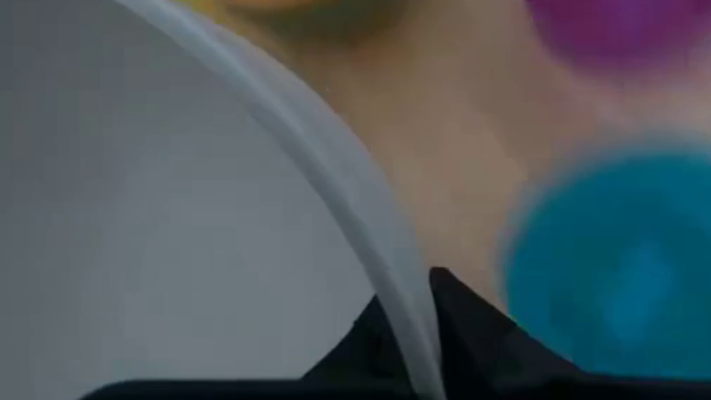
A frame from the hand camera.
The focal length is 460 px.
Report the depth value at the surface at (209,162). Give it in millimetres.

The camera sees the surface at (209,162) at a depth of 123 millimetres.

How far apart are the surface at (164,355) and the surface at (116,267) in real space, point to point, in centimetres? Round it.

The 3D distance between the surface at (164,355) and the surface at (116,267) comes to 3 centimetres.

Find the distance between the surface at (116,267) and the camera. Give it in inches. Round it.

The camera is separated from the surface at (116,267) by 6 inches.

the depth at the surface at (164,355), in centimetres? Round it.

The surface at (164,355) is at a depth of 14 centimetres.

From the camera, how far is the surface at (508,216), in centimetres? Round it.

Seen from the camera, the surface at (508,216) lies at a depth of 25 centimetres.

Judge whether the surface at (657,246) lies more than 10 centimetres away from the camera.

yes

